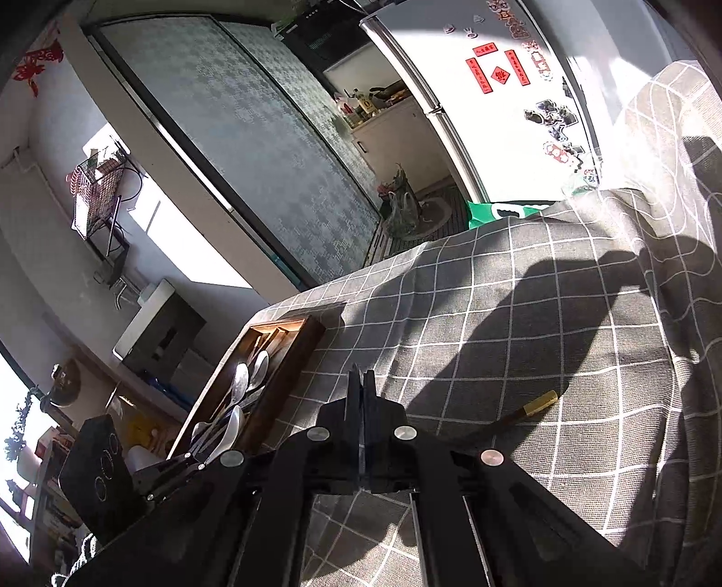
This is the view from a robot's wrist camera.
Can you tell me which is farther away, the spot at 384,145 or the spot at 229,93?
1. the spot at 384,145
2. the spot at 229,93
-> 1. the spot at 384,145
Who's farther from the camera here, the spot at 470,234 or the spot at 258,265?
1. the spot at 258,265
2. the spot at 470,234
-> 1. the spot at 258,265
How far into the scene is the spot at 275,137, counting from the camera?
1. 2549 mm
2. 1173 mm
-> 2. 1173 mm
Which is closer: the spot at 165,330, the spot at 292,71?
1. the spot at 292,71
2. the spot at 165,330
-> 2. the spot at 165,330
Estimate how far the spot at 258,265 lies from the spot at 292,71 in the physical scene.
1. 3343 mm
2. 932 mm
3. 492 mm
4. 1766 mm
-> 4. 1766 mm
